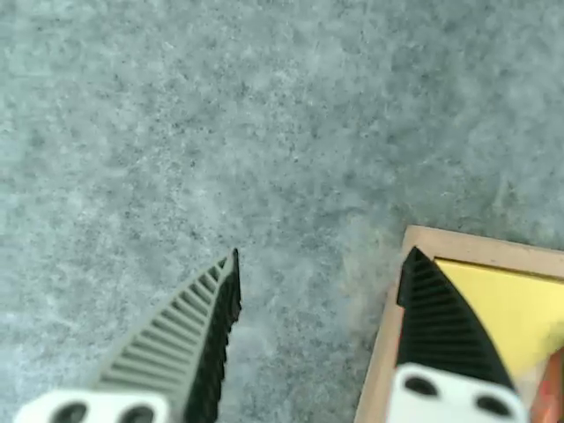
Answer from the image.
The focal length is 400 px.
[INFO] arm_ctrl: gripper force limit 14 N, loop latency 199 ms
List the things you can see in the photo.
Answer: Two gripper fingers, a mottled grey surface, and a wooden tray with yellow and orange-red pieces in it.
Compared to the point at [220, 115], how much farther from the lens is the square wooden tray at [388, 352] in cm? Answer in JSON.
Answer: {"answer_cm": 2.4}
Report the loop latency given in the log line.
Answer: 199 ms
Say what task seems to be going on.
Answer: Possibly picking or placing pieces in a wooden tray.
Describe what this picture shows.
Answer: A two-fingered gripper is held over a mottled grey surface, with the corner of a wooden tray holding yellow and orange-red pieces at the lower right.
